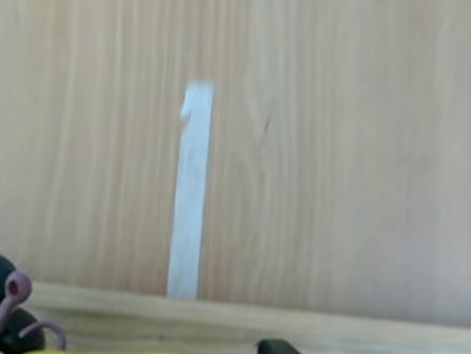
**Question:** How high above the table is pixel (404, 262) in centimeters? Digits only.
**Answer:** 0

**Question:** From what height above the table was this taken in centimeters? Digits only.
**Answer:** 23

